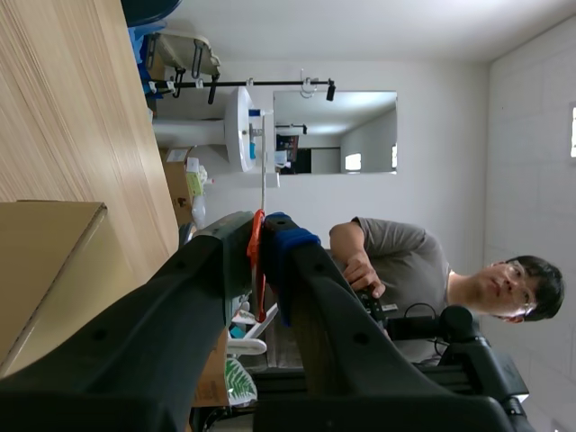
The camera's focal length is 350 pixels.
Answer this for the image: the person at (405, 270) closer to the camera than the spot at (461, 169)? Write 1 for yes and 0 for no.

1

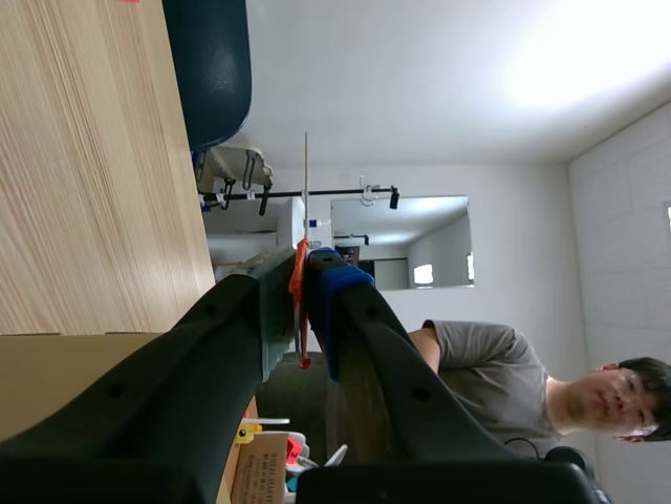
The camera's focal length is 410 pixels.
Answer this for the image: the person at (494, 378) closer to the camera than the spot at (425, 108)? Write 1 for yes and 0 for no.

1

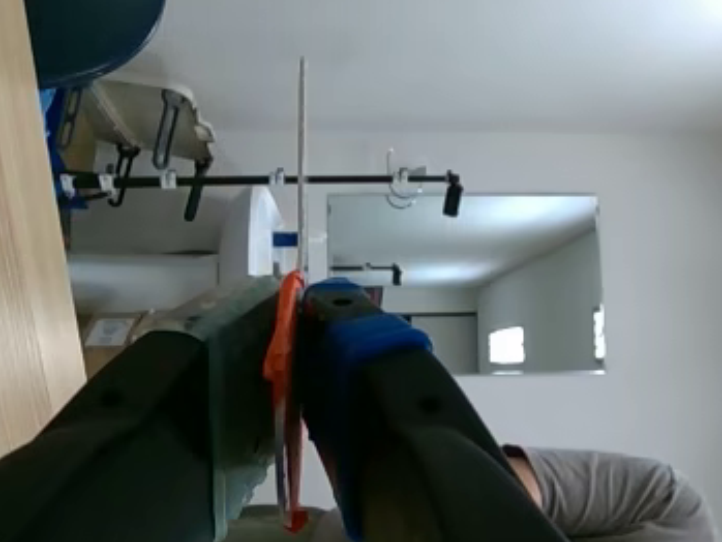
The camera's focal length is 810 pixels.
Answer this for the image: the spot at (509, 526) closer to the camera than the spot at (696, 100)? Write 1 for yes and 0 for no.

1

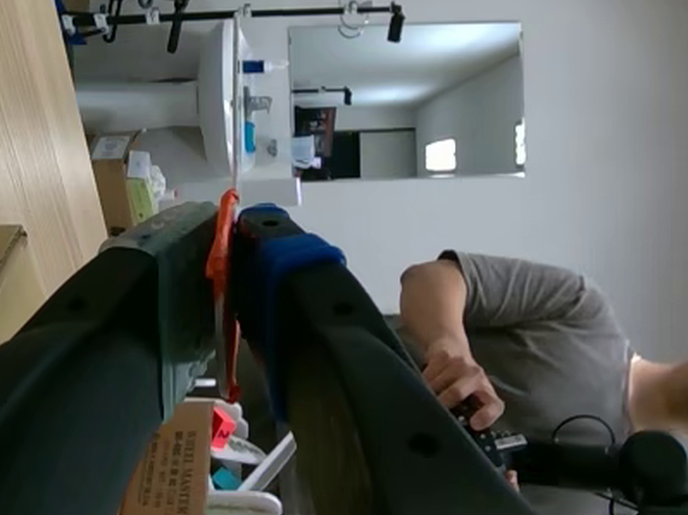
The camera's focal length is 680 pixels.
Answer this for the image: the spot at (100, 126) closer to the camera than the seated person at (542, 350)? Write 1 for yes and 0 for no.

0

